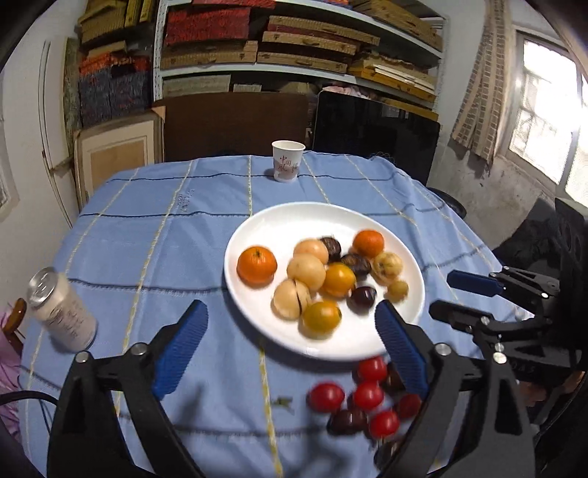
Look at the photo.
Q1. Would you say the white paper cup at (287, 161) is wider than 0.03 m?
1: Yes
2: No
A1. 1

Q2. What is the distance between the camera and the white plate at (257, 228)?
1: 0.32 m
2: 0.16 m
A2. 1

